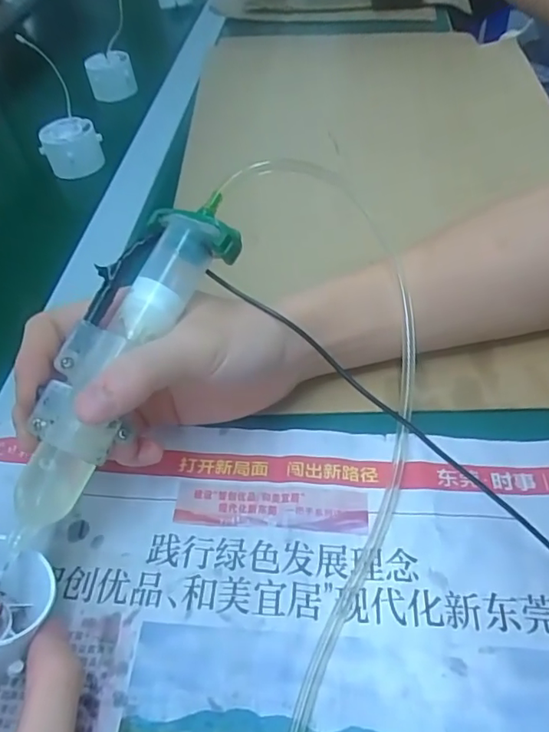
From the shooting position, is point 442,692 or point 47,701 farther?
point 442,692

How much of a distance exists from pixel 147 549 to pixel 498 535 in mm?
173

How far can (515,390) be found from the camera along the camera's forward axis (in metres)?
0.325

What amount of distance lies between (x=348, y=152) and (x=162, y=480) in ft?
2.068

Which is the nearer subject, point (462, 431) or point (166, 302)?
point (166, 302)

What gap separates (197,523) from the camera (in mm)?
280

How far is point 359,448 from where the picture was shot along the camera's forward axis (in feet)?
1.015

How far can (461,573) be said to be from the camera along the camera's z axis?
0.257 metres

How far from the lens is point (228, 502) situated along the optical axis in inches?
11.31

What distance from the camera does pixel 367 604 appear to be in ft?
0.825

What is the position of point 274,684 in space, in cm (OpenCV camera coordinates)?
(0.0, 13.4, 23.1)

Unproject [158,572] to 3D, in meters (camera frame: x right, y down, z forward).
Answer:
(-0.056, 0.099, 0.265)

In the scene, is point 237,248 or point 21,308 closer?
point 237,248

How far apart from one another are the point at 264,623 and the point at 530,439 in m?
0.175

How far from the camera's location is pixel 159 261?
26.7 cm

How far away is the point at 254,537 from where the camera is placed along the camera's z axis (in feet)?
0.898

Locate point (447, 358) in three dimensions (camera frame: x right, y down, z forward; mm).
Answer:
(108, -5, 343)

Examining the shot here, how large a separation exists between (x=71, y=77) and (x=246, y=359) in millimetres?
519

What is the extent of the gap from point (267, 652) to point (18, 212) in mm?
1846

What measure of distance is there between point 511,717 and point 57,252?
1.953 meters

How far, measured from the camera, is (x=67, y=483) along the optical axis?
0.234 m

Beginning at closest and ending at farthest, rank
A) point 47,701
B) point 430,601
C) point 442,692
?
point 47,701 < point 442,692 < point 430,601

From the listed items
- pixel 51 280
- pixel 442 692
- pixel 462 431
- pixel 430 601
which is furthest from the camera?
pixel 51 280
